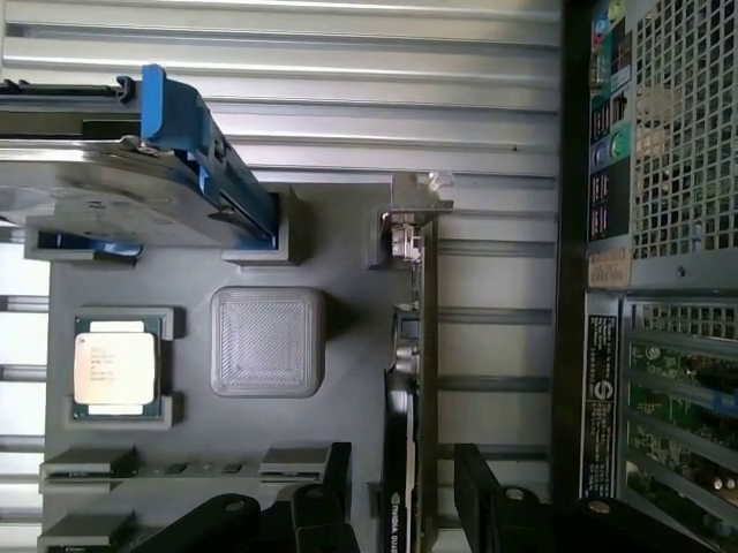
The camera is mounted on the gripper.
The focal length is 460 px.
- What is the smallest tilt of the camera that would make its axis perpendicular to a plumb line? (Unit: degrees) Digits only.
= 87
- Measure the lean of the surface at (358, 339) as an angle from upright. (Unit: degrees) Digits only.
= 89
